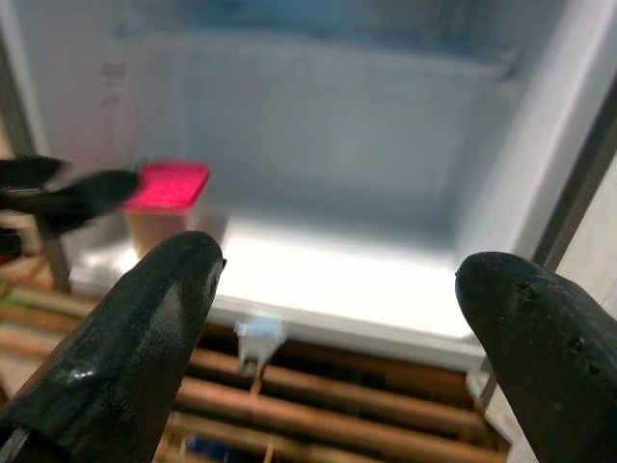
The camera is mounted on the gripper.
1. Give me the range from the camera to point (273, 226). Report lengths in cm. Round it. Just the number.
42
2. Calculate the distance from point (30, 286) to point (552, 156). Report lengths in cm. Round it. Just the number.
45
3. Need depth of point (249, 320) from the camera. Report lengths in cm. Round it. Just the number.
34
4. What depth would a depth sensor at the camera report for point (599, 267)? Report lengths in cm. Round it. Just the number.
22
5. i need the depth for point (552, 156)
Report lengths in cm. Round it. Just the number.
28
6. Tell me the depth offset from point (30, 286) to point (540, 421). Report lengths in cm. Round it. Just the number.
-28
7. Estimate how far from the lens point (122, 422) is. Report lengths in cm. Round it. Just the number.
6
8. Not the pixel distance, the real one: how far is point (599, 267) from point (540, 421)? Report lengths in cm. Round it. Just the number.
20
